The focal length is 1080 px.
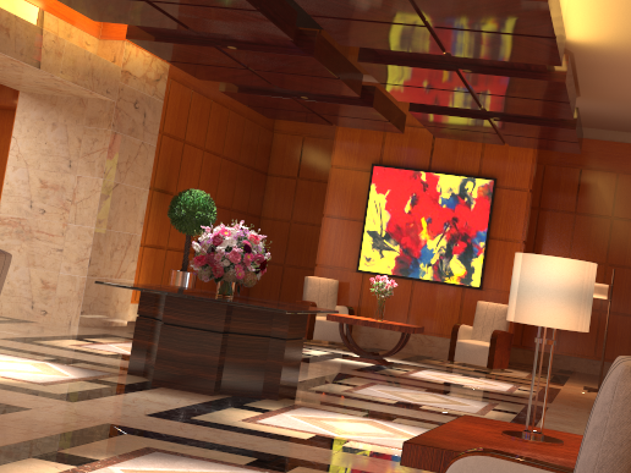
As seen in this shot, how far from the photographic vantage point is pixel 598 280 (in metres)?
18.2

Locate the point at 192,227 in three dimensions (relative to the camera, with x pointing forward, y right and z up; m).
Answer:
(15.19, -1.70, 0.13)

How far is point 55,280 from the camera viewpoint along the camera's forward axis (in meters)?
13.3

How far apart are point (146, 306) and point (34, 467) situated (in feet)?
13.3

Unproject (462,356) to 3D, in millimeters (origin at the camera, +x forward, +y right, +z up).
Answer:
(15659, 2133, -1729)

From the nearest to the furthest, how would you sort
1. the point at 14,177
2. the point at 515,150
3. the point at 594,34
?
the point at 594,34, the point at 14,177, the point at 515,150

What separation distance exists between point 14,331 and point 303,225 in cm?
881

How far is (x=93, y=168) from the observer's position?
1325 centimetres

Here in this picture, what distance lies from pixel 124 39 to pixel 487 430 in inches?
387

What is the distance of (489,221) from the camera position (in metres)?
16.5

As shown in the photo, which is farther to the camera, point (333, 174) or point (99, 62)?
point (333, 174)

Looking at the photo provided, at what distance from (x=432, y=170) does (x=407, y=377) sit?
201 inches

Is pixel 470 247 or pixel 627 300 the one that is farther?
pixel 627 300

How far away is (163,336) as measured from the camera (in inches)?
341

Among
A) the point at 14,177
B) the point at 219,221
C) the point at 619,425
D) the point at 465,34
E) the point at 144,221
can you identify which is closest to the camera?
the point at 619,425

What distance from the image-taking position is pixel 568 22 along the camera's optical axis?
11.7 meters

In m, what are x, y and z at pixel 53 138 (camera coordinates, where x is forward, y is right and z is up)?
(13.42, -3.20, 1.20)

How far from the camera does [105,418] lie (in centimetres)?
678

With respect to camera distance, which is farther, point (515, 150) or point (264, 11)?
point (515, 150)

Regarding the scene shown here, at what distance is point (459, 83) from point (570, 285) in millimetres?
7575

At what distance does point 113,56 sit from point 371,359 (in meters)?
4.97

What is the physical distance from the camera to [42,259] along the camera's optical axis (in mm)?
13348

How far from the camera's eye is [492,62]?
35.1 ft
